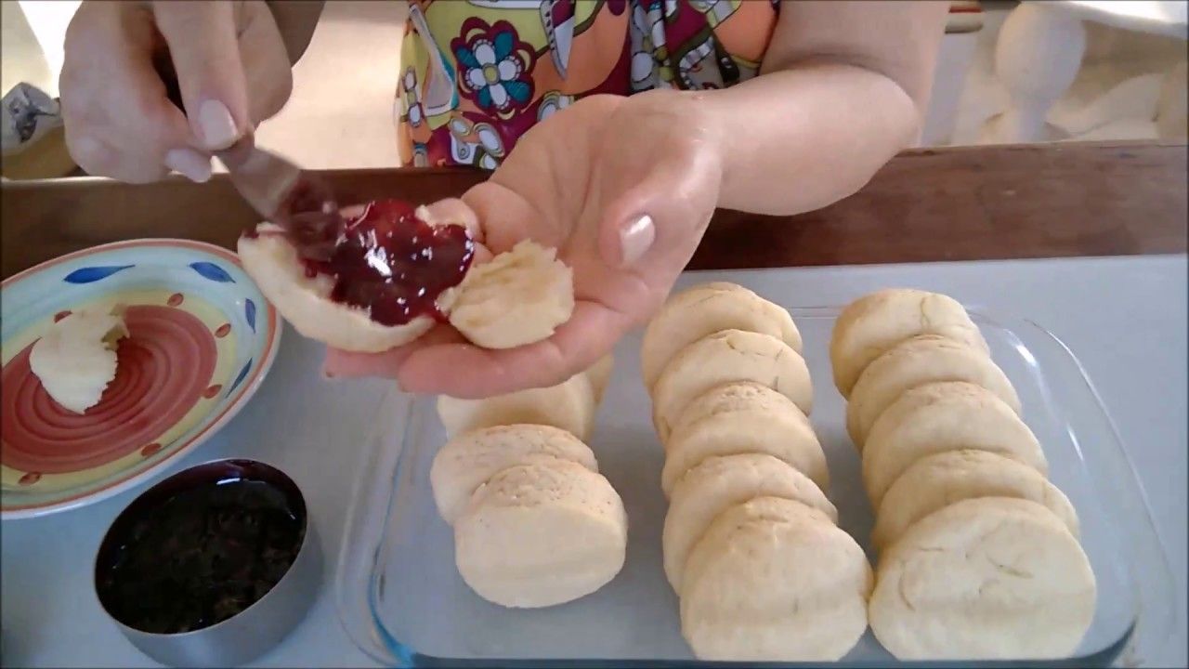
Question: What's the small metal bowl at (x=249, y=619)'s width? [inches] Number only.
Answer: 2.8

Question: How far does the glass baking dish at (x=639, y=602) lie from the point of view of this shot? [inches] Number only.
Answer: 15.5

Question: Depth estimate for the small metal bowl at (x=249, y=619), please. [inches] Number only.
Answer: 14.7

